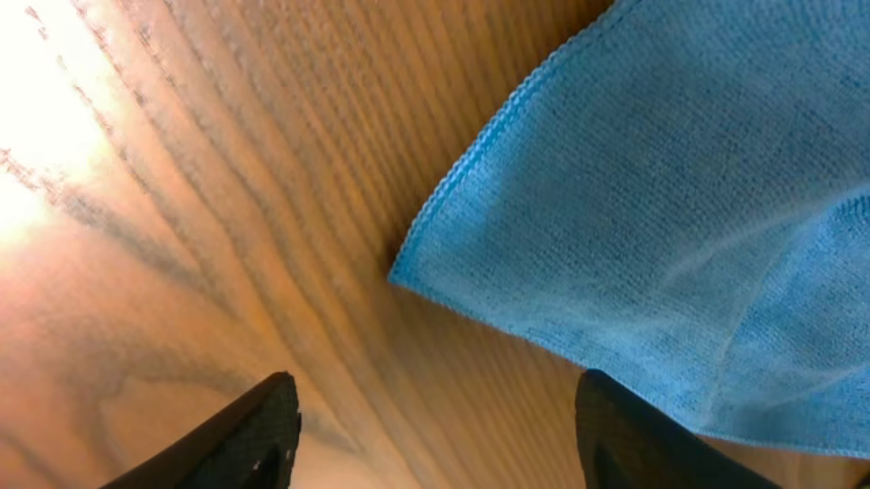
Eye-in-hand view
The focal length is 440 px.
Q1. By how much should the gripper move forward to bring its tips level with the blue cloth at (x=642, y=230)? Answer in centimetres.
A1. The approach depth from the fingertips to the blue cloth at (x=642, y=230) is about 5.2 cm.

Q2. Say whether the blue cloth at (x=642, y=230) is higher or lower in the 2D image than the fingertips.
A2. The blue cloth at (x=642, y=230) is higher in the 2D image.

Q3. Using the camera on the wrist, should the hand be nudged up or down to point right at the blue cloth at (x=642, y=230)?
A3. Per the wrist feed, pointing the jaws at the blue cloth at (x=642, y=230) needs a move up.

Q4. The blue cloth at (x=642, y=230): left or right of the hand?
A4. Relative to the gripper, the blue cloth at (x=642, y=230) is on the right.

